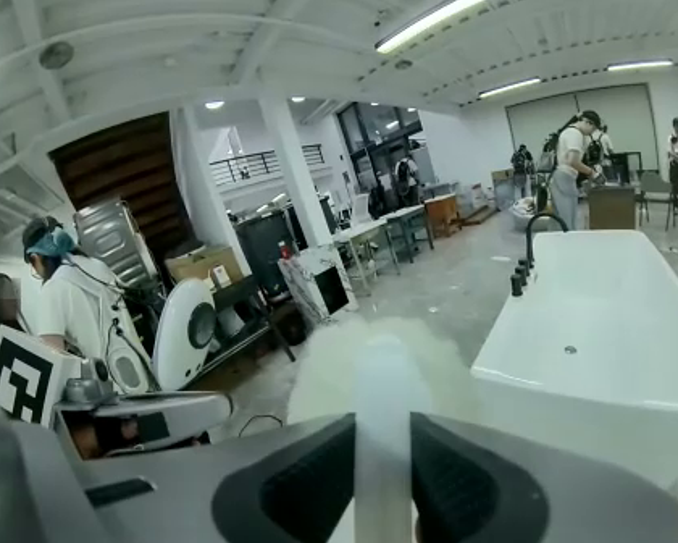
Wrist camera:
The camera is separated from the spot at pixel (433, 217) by 442.2 centimeters.
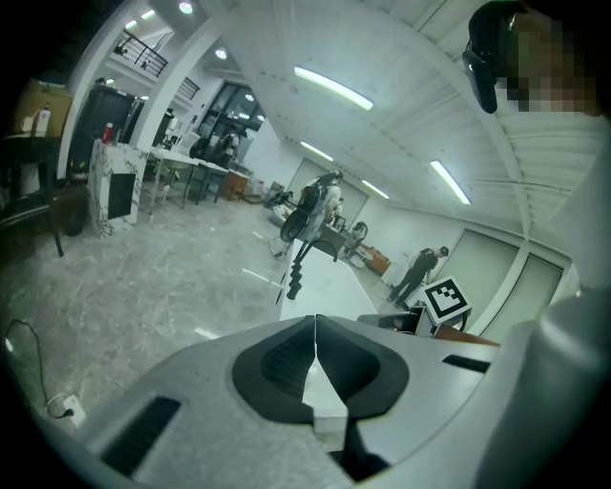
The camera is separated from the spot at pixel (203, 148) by 512.3 centimeters.
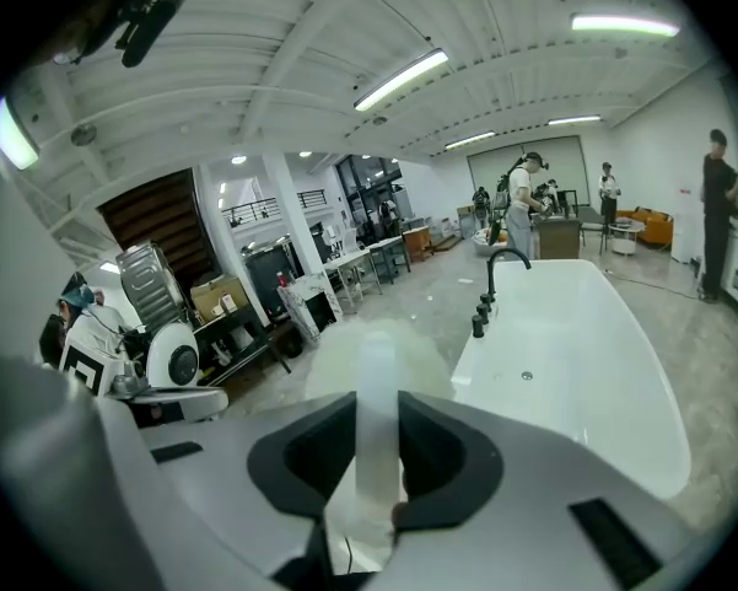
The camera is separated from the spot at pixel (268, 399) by 152.3 centimeters.
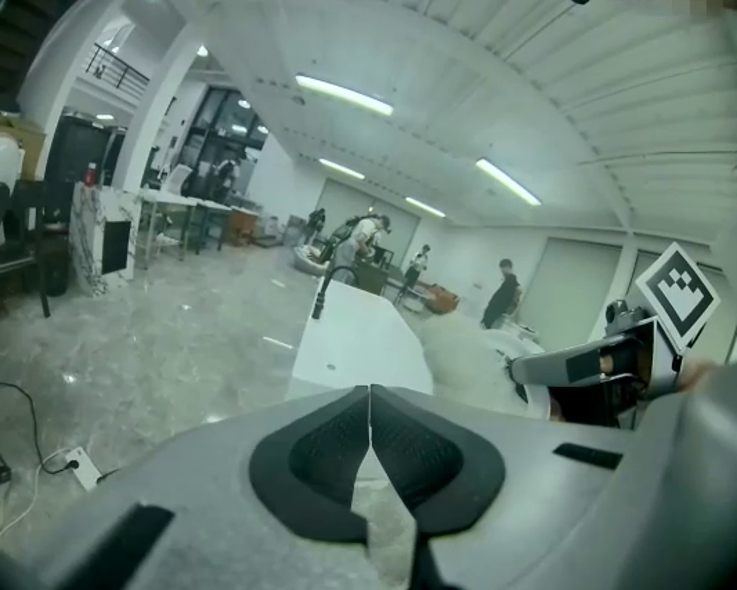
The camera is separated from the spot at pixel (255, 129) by 505.4 centimeters.
